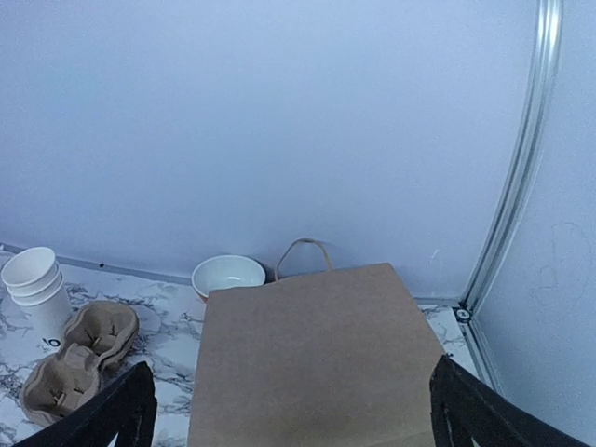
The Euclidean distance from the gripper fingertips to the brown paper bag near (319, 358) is 0.220m.
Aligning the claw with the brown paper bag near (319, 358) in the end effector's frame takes 0.028m to the right and 0.164m down.
